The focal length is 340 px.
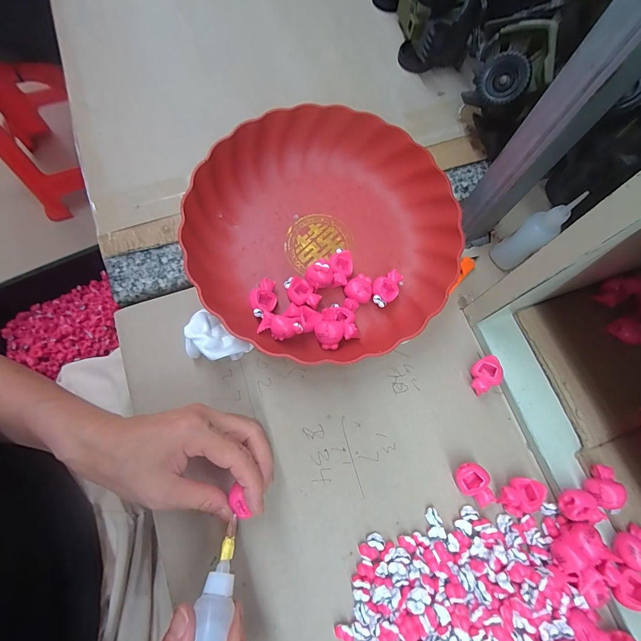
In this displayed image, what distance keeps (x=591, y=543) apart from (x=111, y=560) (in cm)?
42.7

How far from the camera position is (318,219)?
355mm

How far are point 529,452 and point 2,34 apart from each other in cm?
114.4

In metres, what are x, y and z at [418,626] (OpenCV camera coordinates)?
(0.071, 0.224, 0.249)

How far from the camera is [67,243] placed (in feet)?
3.870

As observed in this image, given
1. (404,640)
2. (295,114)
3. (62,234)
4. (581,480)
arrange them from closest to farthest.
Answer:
(404,640)
(581,480)
(295,114)
(62,234)

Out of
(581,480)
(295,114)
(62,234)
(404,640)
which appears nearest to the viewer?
(404,640)

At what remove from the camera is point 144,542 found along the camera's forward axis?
0.383 metres

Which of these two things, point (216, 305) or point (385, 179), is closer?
point (216, 305)

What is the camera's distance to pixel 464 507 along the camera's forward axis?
0.938 feet

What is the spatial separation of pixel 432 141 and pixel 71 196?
1.161 metres

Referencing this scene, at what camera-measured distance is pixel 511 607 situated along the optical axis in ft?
0.793

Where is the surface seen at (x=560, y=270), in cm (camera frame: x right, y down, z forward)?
(15.6, -3.2, 22.1)

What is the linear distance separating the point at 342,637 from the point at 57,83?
1.180 m

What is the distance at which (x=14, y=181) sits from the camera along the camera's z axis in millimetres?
1074

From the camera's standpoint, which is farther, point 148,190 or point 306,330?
point 148,190

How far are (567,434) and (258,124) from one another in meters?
0.400

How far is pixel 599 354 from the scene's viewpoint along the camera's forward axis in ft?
1.032

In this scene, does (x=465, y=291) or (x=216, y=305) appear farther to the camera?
(x=465, y=291)

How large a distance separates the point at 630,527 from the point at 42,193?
1468 millimetres

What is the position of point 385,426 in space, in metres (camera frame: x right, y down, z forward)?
(0.058, 0.096, 0.307)

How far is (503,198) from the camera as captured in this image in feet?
0.983

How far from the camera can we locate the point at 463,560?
268 mm
